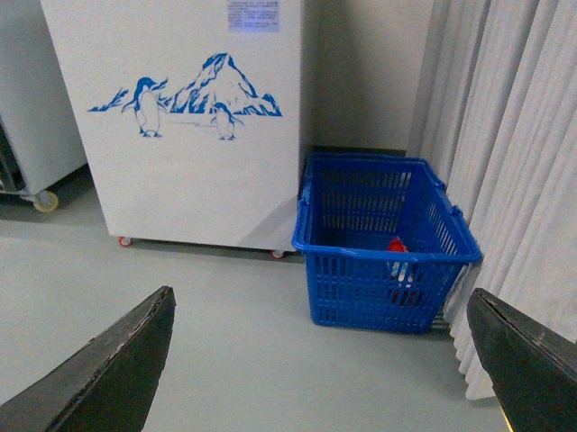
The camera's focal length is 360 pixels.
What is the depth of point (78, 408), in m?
0.063
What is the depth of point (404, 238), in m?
0.993
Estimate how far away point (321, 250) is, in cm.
65.9
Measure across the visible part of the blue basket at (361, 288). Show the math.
True span ≈ 33.5 cm
Edge pixels: (293, 234), (481, 252)
Span in the image = √((481 − 293)² + (252 − 234)²) = 189 px
